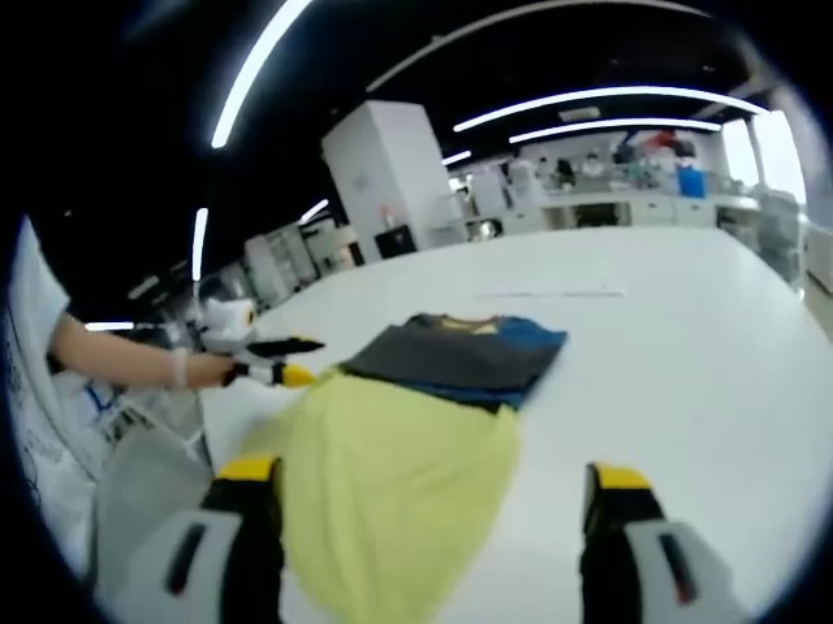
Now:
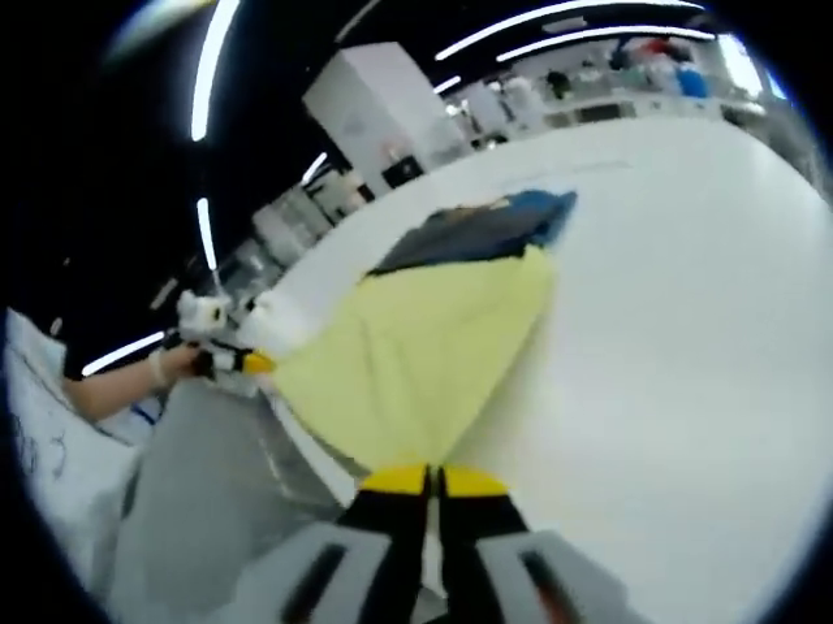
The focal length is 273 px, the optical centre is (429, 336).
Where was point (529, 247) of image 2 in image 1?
[503, 408]
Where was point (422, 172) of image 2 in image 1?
[414, 248]
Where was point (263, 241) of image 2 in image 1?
[248, 269]
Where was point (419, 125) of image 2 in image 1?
[421, 195]
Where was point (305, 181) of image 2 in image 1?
[302, 221]
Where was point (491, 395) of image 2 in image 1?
[438, 565]
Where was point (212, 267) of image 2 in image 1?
[196, 278]
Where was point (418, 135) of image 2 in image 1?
[417, 206]
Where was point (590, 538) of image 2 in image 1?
out of view
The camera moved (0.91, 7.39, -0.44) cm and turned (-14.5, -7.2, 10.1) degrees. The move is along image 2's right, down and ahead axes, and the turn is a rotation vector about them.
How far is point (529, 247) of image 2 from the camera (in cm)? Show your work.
Match in image 1: (503, 408)
Lens distortion: too large to triangulate
Depth by eye ≈ 24.6 cm
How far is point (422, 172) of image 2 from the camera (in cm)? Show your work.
Match in image 1: (414, 248)
Lens distortion: too large to triangulate
Depth by eye ≈ 245.2 cm
